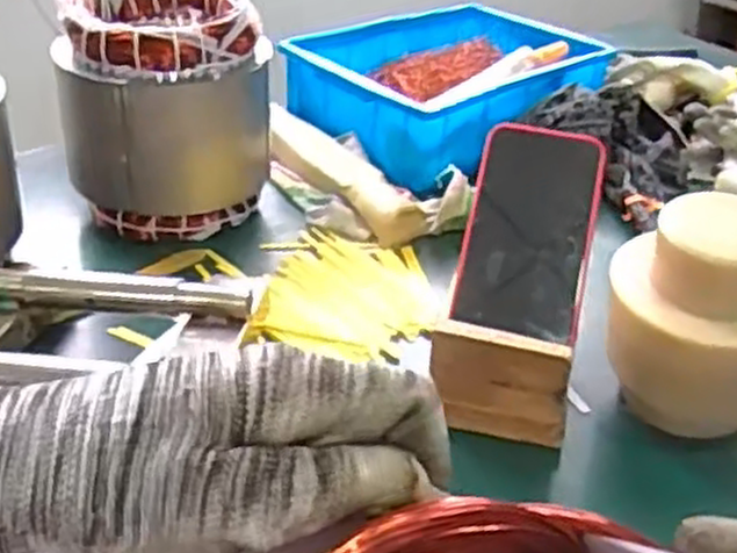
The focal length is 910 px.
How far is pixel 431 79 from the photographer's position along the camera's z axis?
2.902 ft

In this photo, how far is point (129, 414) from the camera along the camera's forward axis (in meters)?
0.23

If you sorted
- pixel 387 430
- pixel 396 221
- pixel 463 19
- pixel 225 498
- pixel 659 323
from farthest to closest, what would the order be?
pixel 463 19, pixel 396 221, pixel 659 323, pixel 387 430, pixel 225 498

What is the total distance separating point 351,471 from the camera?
0.782ft

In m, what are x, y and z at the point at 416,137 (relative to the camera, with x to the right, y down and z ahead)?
(0.040, -0.117, 0.769)

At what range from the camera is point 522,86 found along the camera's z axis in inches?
31.66

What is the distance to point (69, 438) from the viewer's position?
22.8cm

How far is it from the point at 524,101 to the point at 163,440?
2.082 ft

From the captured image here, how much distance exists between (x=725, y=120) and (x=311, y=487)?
738 mm

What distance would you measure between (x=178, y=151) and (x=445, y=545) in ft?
1.98

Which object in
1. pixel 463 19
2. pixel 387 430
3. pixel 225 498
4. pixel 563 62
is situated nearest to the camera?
pixel 225 498

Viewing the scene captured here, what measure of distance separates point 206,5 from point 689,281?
42.9 cm

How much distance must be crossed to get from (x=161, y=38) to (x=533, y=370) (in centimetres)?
32.7

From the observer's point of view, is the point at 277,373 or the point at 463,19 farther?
the point at 463,19

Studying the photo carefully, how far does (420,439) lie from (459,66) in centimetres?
69.5

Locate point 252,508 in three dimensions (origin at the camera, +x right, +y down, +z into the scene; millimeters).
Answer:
(-29, 58, 228)

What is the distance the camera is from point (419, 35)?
0.95 m

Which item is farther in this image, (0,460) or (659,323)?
(659,323)

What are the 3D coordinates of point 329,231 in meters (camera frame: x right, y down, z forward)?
(-0.031, -0.035, 0.719)

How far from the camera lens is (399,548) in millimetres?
237

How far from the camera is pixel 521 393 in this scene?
0.51 meters

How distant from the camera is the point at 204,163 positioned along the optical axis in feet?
2.58

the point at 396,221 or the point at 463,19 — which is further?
the point at 463,19
